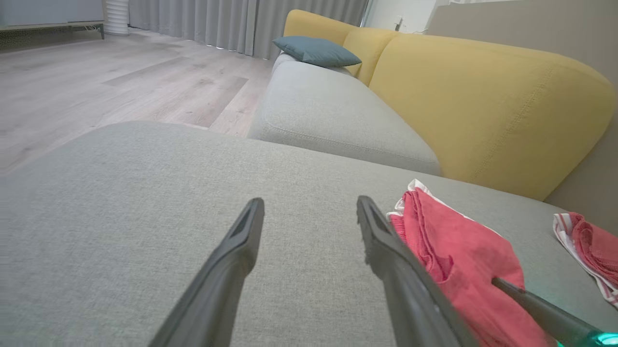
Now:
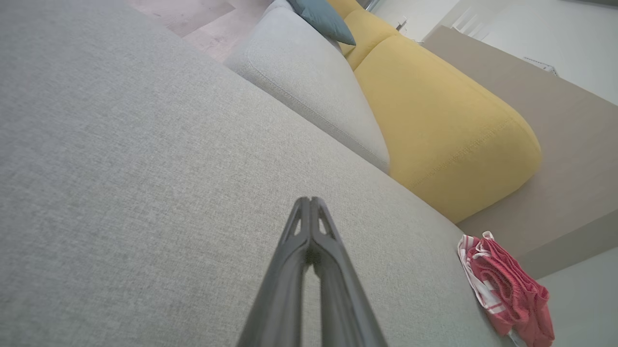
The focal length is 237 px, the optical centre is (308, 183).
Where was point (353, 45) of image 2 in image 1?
[359, 63]
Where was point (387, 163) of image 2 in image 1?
[435, 162]
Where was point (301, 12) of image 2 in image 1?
[302, 58]
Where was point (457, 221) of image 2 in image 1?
[544, 197]
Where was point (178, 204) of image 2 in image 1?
hidden
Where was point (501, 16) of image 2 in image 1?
out of view
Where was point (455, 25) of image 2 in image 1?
[451, 0]
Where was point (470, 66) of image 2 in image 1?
[487, 29]
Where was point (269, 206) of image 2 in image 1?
[314, 261]
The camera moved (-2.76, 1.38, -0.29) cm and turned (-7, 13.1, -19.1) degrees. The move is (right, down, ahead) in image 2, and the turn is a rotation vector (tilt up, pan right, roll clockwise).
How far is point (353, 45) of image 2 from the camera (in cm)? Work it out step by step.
Same point in image 1: (359, 63)
Lens distortion: small
With the camera's turn undone = (359, 63) rotated by (7, -13.1, 19.1) degrees = (348, 46)
Disparity in x = 348 - 353 = -5 px, too small to triangulate
Depth by eye ≈ 165.9 cm
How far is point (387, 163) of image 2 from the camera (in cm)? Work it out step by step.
Same point in image 1: (435, 162)
Lens distortion: small
With the camera's turn undone = (435, 162) rotated by (7, -13.1, 19.1) degrees = (378, 167)
Disparity in x = 378 - 387 = -9 px, too small to triangulate
Depth by eye ≈ 76.4 cm
